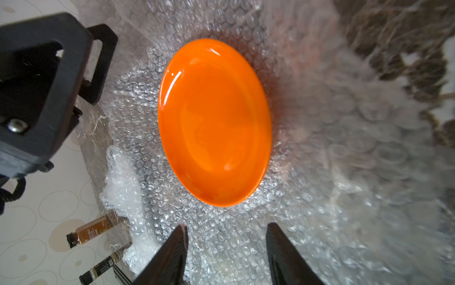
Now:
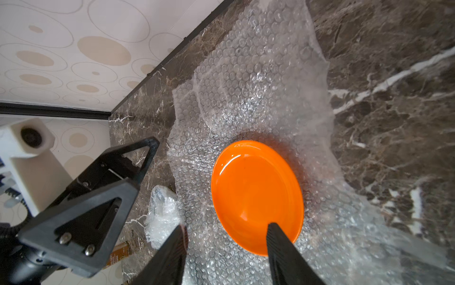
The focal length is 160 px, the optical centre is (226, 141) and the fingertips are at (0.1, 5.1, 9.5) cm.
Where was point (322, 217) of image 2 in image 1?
[297, 134]
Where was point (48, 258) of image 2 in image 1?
out of view
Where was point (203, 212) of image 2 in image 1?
[153, 159]
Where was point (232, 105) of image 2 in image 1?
out of view
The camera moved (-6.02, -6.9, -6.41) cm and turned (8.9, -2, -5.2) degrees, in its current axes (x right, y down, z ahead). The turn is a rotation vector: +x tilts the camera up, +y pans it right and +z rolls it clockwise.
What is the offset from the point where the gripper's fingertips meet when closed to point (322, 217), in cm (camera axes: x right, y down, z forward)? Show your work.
In image 1: (297, 134)
Lens distortion: small, but non-square pixels can throw off triangulation
Depth by eye ≈ 18.9 cm
Right of the camera ≈ 11.4 cm
Down from the camera ≈ 8.4 cm
Offset = (right, down, depth) - fingertips = (11.4, 8.4, 18.9) - (0.1, 5.1, 9.5) = (11.3, 3.3, 9.4) cm
Between the fingers? no
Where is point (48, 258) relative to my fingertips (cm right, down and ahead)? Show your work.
In image 1: out of view, so can't triangulate
Depth by eye ≈ 12.6 cm
Right of the camera ≈ -14.1 cm
Down from the camera ≈ 8.6 cm
Offset = (right, down, depth) - fingertips = (-14.1, 8.6, 12.6) - (0.1, 5.1, 9.5) = (-14.2, 3.5, 3.1) cm
Between the fingers? no
